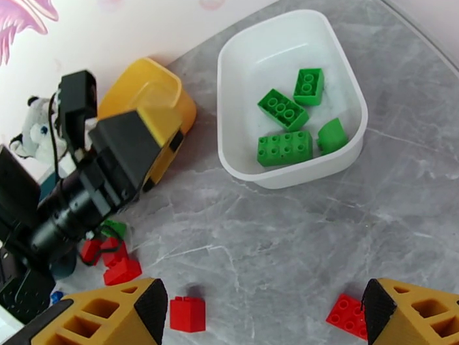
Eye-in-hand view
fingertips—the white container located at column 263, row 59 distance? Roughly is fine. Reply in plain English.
Straight-line range from the fingertips to the white container located at column 263, row 59: 38 centimetres.
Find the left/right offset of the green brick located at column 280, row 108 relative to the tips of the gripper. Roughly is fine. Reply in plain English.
The lateral move that lines the hand up with the green brick located at column 280, row 108 is 2 centimetres right.
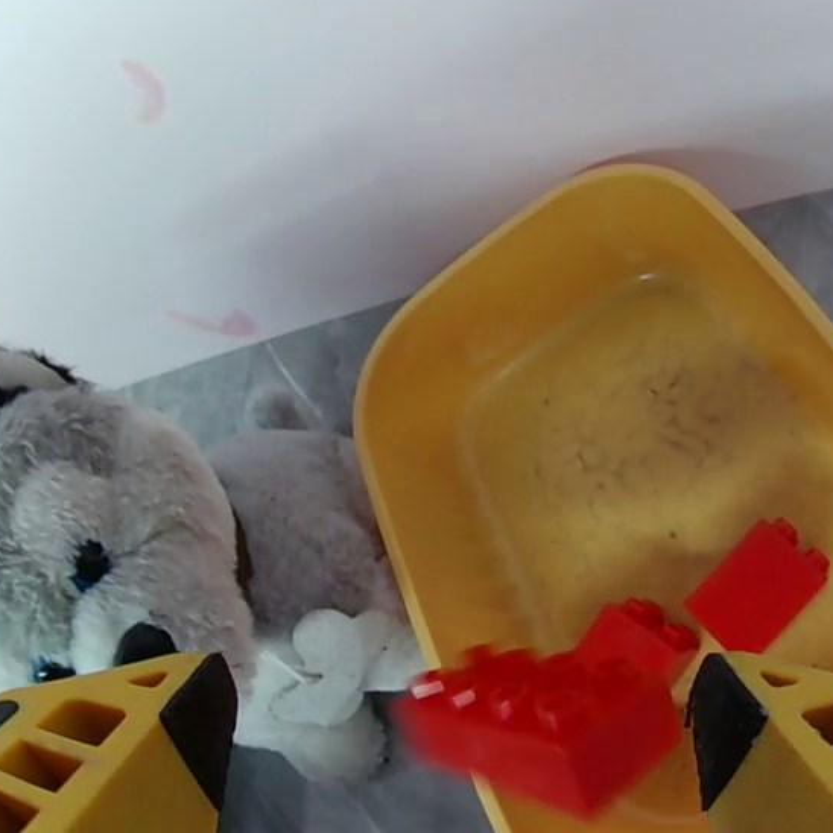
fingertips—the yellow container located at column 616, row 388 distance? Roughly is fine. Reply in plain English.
Straight-line range from the fingertips to the yellow container: 19 centimetres.
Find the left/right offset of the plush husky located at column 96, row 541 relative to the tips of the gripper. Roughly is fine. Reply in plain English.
The lateral move that lines the hand up with the plush husky is 9 centimetres left.
